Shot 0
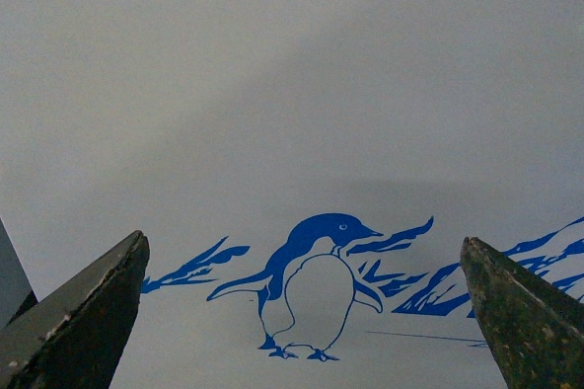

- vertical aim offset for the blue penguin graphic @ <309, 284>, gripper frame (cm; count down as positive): +11
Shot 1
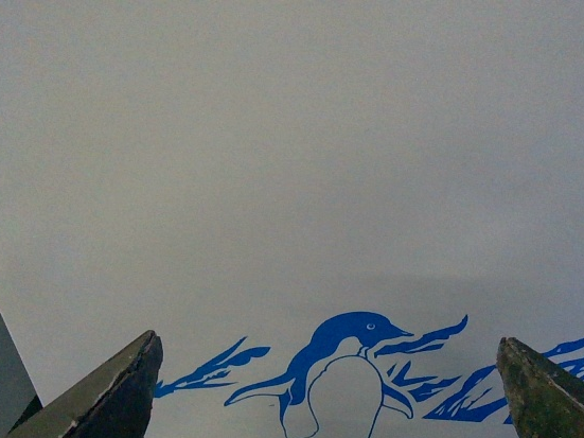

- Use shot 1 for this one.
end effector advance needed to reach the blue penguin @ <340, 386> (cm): 9
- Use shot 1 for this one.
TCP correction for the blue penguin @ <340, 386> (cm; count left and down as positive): (-2, +11)
